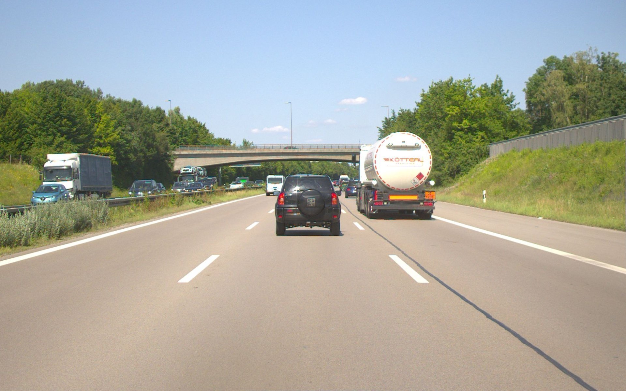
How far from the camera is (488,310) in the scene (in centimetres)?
1313

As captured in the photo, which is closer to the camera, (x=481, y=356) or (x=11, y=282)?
(x=481, y=356)

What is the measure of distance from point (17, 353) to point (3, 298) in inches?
179

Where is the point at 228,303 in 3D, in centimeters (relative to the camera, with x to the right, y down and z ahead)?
(-102, 137, 1374)

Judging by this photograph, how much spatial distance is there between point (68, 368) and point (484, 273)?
10.6 m

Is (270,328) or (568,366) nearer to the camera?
(568,366)

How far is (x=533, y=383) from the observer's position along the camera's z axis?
8.43 m

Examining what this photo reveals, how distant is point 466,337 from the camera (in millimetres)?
10910

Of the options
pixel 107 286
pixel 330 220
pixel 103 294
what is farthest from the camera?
pixel 330 220

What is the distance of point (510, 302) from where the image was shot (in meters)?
14.0

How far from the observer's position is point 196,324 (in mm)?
11623

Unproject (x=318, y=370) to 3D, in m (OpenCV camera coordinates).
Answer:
(0.06, 1.42, 8.90)

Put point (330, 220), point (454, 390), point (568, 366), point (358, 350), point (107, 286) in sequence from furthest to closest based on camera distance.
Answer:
point (330, 220) → point (107, 286) → point (358, 350) → point (568, 366) → point (454, 390)

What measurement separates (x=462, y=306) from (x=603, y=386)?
526cm

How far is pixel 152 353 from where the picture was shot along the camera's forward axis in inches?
381

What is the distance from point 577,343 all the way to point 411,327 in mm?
1823

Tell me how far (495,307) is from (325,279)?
4.15 metres

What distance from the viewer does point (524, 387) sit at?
8.31 metres

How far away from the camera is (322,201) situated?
28388mm

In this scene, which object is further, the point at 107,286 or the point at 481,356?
the point at 107,286

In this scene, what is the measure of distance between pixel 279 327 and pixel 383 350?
176 cm

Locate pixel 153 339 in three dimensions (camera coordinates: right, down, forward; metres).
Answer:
(-1.50, 1.39, 10.62)

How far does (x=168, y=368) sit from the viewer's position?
904cm
